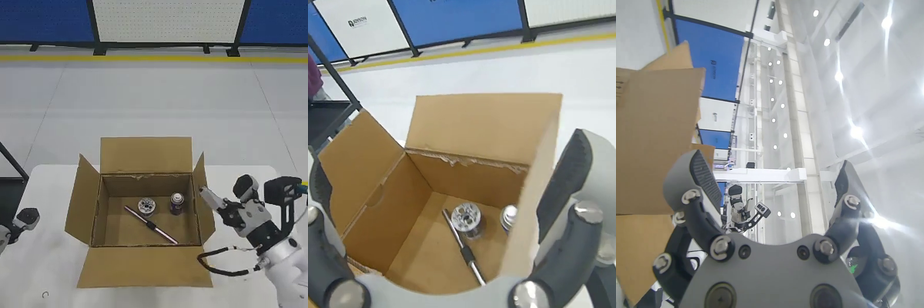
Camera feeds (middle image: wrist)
- What depth does the camera see the dark grip seen at [466, 252] at? I need it in cm. Round it.
- Somewhere near 48 centimetres.
- The brown cardboard box seen at [376, 187] is how far from the camera? I need it in cm. Round it.
- The depth is 47 centimetres.
- What margin of depth does the spot at [550, 73] have over the spot at [316, 106]? I need it in cm. Round it.
- I'd say 88 centimetres.
